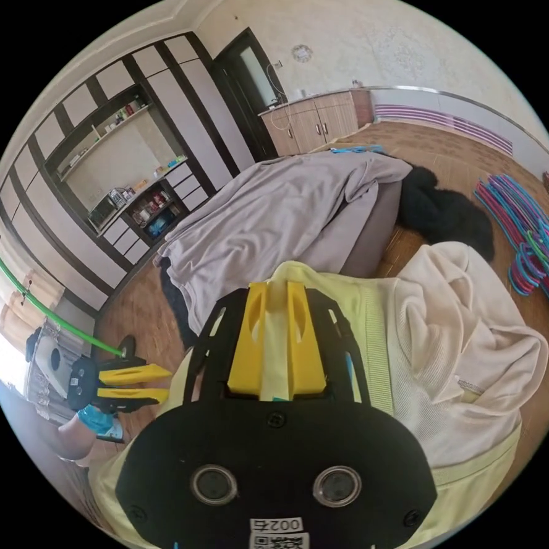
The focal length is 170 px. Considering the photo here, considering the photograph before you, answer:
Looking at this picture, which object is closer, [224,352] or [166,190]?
[224,352]

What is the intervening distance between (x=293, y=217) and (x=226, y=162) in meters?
3.175

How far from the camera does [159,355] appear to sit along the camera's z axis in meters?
1.185

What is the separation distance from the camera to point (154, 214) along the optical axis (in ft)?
8.176

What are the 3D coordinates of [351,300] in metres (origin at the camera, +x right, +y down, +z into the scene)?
(0.102, 0.034, 0.215)

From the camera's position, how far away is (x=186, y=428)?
0.119 feet

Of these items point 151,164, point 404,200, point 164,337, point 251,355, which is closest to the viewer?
point 251,355

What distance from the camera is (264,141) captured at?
263.3 cm

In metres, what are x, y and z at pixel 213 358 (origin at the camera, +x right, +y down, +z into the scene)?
(-0.026, 0.036, 0.066)

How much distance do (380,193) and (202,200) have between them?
3.164 m

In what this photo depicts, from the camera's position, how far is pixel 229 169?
282.4cm

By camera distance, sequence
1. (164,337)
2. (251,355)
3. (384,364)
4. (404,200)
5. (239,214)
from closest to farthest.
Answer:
1. (251,355)
2. (384,364)
3. (404,200)
4. (239,214)
5. (164,337)

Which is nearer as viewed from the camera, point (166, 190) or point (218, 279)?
point (218, 279)

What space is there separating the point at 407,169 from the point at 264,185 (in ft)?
1.463

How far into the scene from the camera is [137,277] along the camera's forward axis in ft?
7.864

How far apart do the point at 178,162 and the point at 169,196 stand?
58.8cm

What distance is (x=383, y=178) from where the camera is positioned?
0.946 ft

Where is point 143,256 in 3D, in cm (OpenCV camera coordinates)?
(-227.2, -34.4, 249.3)

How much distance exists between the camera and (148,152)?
7.181 ft

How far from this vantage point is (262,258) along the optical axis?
33.4 cm

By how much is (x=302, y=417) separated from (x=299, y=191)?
51.0cm

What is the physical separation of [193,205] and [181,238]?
2.751 meters

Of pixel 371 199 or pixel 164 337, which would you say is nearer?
pixel 371 199
